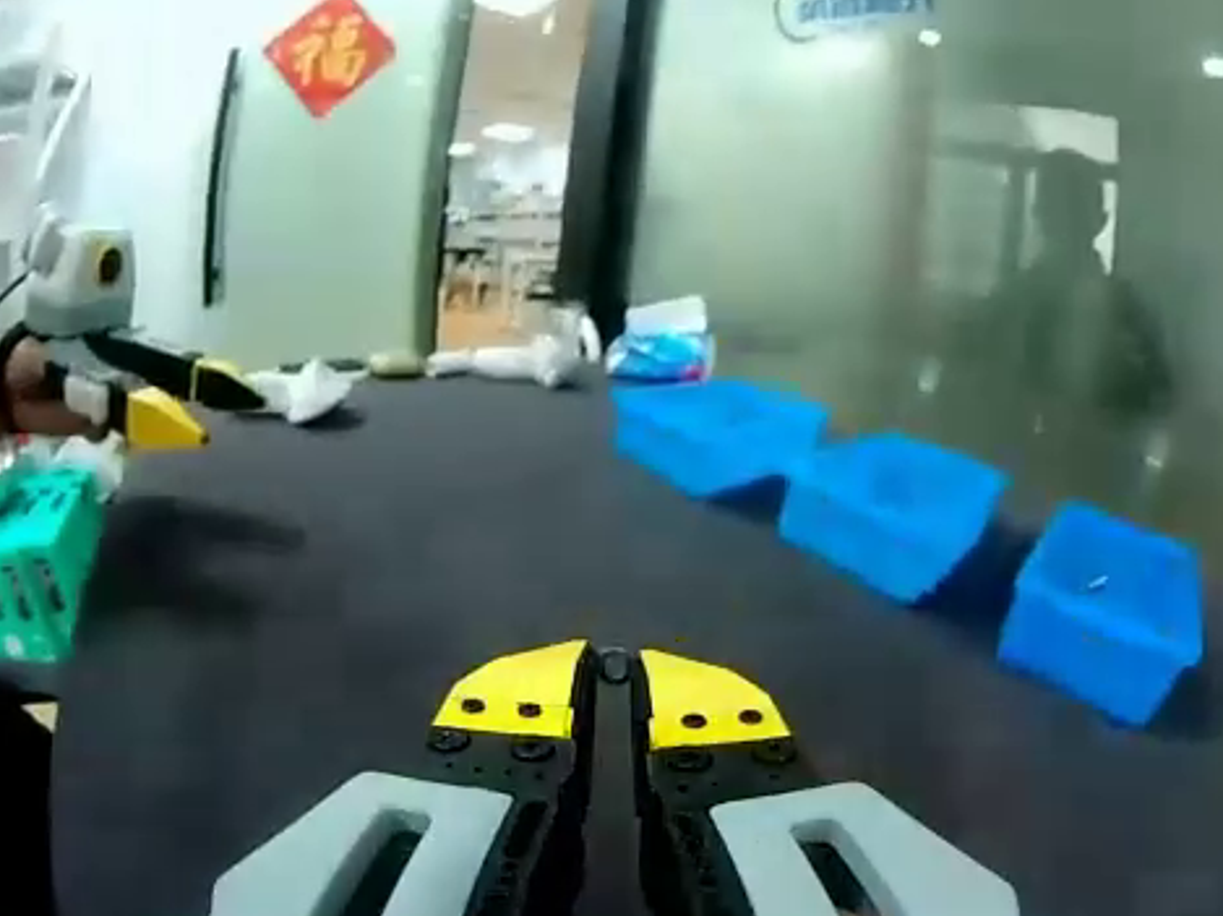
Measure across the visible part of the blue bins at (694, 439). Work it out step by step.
Actual size ≈ 18.3 cm
Edges: (616, 444), (822, 431)
Size in the image = sqrt((822 - 616)^2 + (444 - 431)^2) = 206 px
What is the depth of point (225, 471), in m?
0.334
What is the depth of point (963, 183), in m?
0.463
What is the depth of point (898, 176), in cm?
52.4
